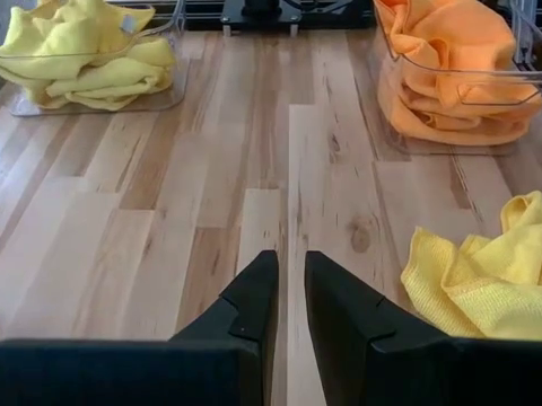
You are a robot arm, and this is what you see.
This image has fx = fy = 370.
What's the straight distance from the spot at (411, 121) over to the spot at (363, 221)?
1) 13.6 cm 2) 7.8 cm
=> 1
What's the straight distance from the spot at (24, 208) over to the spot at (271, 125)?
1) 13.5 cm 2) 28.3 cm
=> 2
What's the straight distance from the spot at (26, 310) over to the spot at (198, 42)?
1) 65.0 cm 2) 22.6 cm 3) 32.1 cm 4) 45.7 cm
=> 4
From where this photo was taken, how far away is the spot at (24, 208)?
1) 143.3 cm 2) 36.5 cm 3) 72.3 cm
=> 2
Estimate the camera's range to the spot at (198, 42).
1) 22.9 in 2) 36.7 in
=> 1
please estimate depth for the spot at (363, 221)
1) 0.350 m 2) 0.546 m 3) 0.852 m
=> 1
